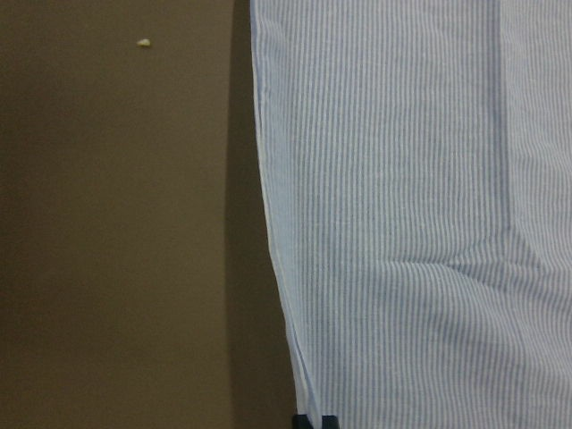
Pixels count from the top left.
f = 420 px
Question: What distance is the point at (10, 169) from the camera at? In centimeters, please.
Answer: The range from the camera to the point at (10, 169) is 17.2 cm.

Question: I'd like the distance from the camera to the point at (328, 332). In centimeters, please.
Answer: The z-distance from the camera to the point at (328, 332) is 18.1 cm.

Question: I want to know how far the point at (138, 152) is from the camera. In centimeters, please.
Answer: The image puts the point at (138, 152) at a depth of 18.1 cm.

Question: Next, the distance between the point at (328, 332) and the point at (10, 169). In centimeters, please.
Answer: The segment joining the point at (328, 332) and the point at (10, 169) has a length of 15.0 cm.

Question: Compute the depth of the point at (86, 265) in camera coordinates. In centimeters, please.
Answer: Relative to the camera, the point at (86, 265) sits at a depth of 17.1 cm.

